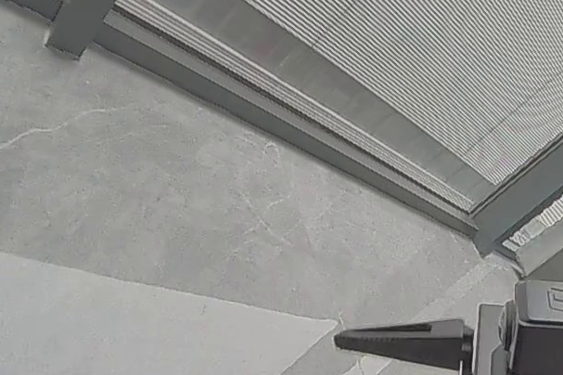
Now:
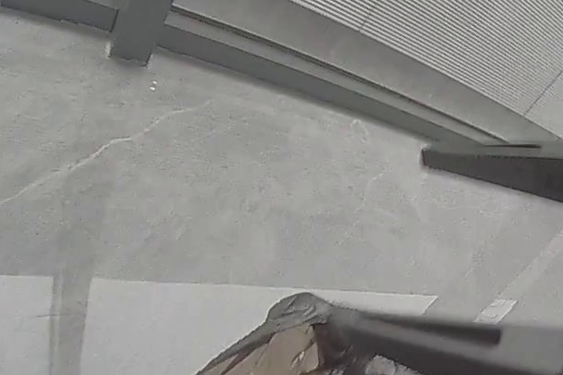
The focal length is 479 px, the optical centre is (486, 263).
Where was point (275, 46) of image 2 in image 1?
[207, 59]
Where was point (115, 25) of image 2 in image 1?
[57, 14]
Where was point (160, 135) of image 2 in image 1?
[78, 131]
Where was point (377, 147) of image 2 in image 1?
[285, 172]
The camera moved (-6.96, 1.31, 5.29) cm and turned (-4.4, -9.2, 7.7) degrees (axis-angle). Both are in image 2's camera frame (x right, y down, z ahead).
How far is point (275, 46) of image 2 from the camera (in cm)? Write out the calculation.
In image 1: (207, 59)
Lens distortion: too large to triangulate
Estimated depth: about 87.6 cm
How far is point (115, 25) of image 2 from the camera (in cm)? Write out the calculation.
In image 1: (57, 14)
Lens distortion: too large to triangulate
Estimated depth: about 59.3 cm
